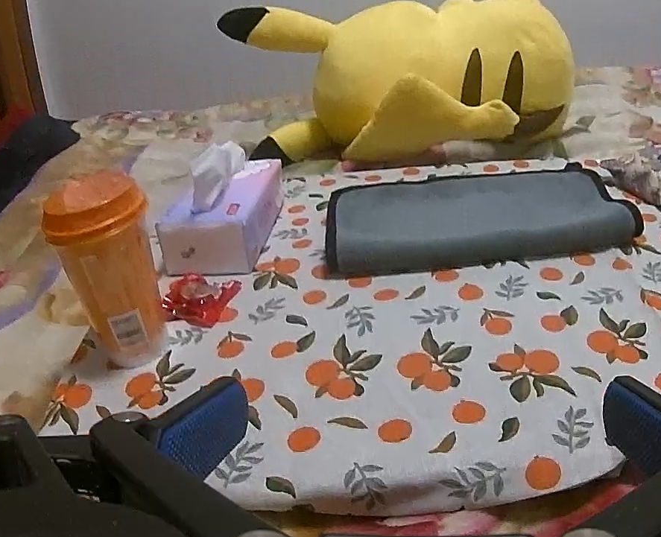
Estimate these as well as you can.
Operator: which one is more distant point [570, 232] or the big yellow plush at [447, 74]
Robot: big yellow plush at [447, 74]
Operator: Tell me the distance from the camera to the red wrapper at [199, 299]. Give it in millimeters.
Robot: 469
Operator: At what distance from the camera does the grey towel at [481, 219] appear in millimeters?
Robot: 527
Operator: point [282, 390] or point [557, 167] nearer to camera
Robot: point [282, 390]
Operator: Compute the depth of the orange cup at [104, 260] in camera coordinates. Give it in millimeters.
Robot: 366
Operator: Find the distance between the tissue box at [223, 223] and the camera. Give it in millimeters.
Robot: 499
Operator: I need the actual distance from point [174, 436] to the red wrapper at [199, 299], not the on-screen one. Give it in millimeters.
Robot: 367
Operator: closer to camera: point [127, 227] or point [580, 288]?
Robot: point [127, 227]
